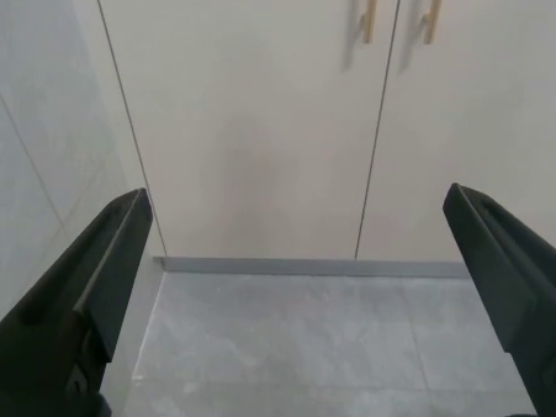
1. In terms of distance to the camera, which is greater: the spot at (x=319, y=31) or the spot at (x=40, y=103)? Return JSON.
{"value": "spot at (x=319, y=31)"}
2. distance from the spot at (x=36, y=265) to the spot at (x=15, y=253), in mm? Return JSON.
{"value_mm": 39}
3. Which is further off, the spot at (x=31, y=209) or the spot at (x=271, y=347)? Return JSON.
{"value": "spot at (x=271, y=347)"}
4. For the spot at (x=381, y=399) and the spot at (x=36, y=265), whose distance to the camera is larger? Return JSON.
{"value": "spot at (x=381, y=399)"}
5. Range to the spot at (x=15, y=253), in mm? Return JSON.
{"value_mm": 420}
6. Estimate the real-world distance between the spot at (x=271, y=347) and the spot at (x=31, y=209). I need it in mm. Return JSON.
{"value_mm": 511}
